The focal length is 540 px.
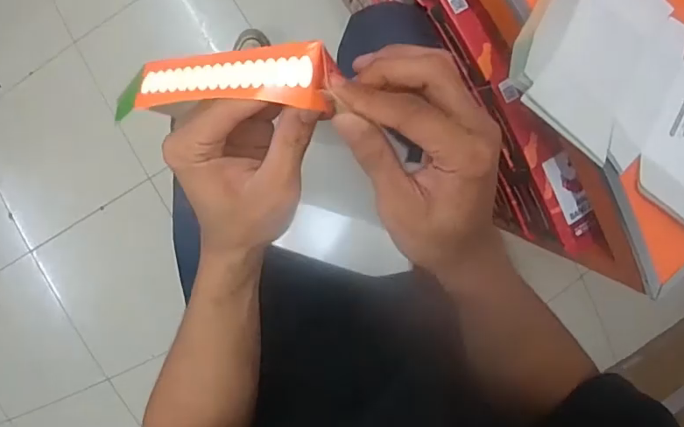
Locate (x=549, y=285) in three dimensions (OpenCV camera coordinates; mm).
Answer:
(584, 217, 1426)

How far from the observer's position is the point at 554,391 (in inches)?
14.40

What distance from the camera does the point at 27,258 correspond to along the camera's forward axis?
50.07 inches

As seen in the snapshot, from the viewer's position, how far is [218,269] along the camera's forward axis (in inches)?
12.87

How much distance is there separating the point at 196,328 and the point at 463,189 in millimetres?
197

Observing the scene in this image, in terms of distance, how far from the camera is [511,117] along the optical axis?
60.4 centimetres

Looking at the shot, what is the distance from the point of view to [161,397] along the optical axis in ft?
1.233

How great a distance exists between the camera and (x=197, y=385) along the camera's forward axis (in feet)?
1.185

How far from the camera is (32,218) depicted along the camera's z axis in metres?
1.221

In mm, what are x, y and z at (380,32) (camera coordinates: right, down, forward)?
(54, -227, 659)

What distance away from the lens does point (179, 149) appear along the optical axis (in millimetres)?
282

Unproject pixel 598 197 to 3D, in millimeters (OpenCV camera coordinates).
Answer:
(272, -6, 524)

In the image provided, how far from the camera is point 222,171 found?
0.295m
